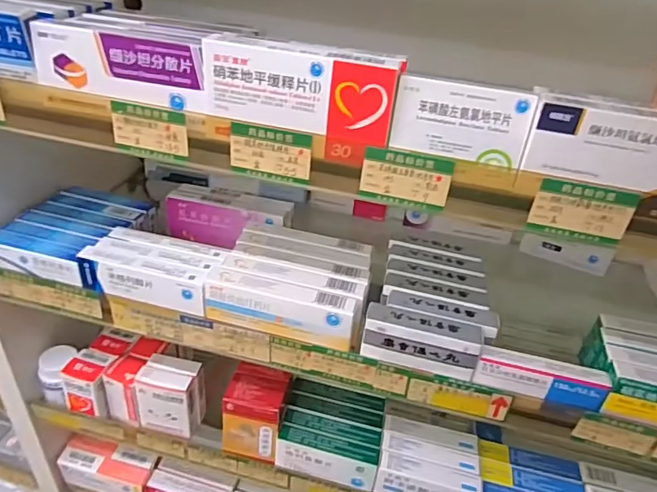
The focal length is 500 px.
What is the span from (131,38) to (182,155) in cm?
8.7

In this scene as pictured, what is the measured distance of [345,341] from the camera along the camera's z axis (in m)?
0.43

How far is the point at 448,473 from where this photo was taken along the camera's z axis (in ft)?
1.72

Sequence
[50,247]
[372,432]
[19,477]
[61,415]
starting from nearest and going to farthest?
[50,247], [372,432], [61,415], [19,477]

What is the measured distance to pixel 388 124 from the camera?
32.9cm

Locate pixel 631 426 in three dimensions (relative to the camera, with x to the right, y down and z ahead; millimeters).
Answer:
(249, 149, 414)

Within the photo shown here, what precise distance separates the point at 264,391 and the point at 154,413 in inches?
5.54

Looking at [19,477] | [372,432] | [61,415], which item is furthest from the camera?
[19,477]

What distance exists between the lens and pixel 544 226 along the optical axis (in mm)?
339

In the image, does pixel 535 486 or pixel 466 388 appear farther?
pixel 535 486

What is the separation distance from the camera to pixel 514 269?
676mm

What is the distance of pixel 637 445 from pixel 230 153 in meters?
0.41

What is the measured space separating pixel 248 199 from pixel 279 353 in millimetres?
192

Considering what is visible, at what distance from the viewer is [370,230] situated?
2.237 ft

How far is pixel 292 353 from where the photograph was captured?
0.46m

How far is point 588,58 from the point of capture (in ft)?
2.21

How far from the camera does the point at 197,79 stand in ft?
1.16

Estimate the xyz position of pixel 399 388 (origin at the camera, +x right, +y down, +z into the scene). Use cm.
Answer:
(6.4, 12.8, 44.8)

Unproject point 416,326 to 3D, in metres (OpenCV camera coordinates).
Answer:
(0.073, 0.067, 0.416)

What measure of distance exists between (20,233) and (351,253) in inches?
13.03

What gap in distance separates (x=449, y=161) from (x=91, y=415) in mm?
513

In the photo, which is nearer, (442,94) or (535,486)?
(442,94)

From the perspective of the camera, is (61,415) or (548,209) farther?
(61,415)
